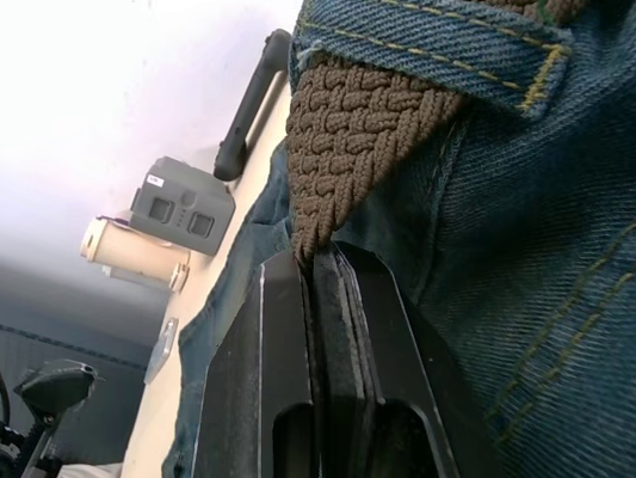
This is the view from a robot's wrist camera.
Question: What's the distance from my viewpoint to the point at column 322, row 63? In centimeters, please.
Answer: 8.8 cm

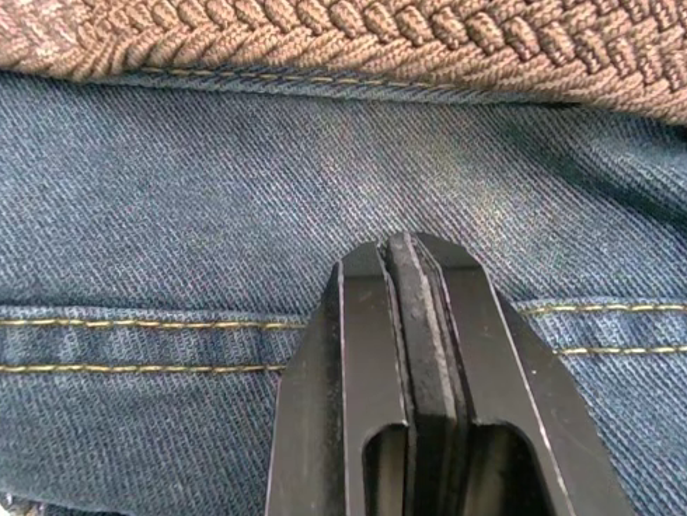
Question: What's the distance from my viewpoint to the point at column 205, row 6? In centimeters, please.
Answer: 9.7 cm

